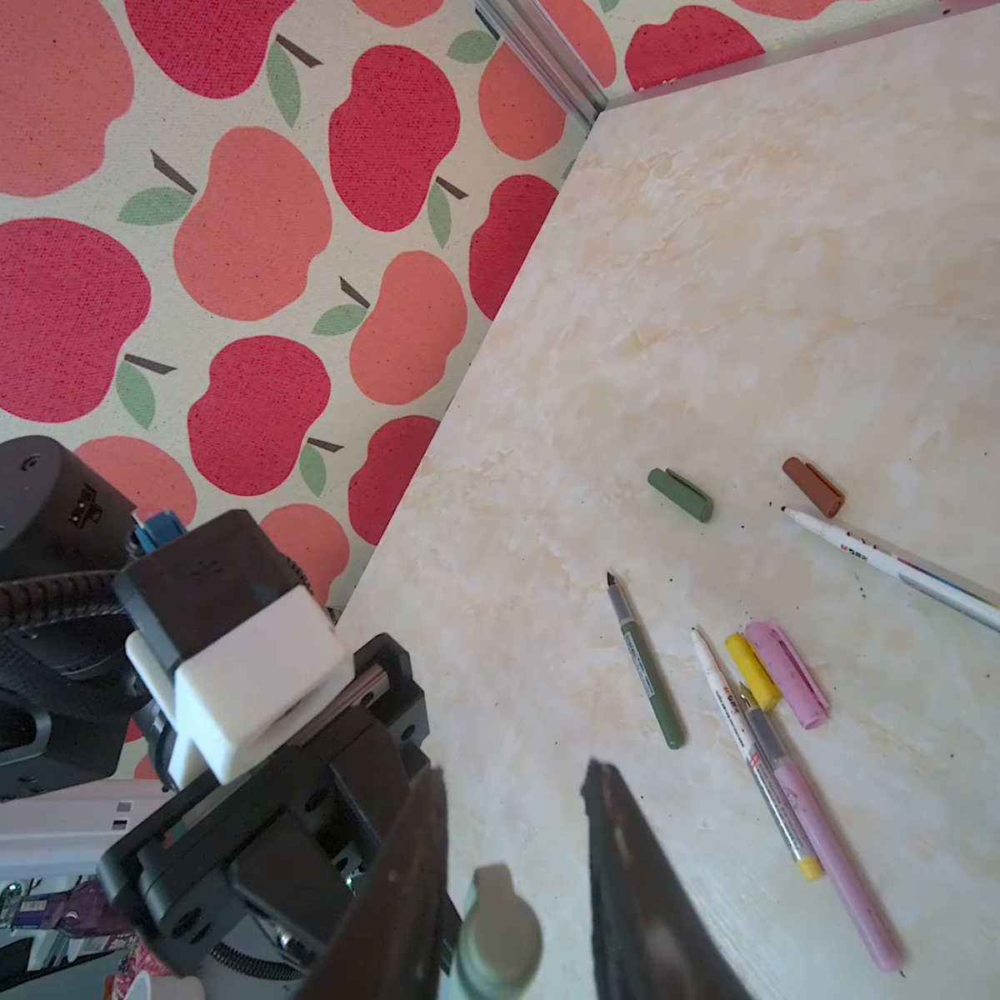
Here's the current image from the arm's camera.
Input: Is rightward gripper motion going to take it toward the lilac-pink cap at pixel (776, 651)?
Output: Yes.
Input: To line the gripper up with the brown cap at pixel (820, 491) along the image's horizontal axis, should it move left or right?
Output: right
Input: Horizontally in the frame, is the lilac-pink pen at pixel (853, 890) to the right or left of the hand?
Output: right
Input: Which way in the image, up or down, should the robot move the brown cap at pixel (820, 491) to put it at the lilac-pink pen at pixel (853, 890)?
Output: down
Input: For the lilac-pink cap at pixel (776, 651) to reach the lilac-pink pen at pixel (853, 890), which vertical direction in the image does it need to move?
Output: down
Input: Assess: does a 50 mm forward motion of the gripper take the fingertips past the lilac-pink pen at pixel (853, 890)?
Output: No.
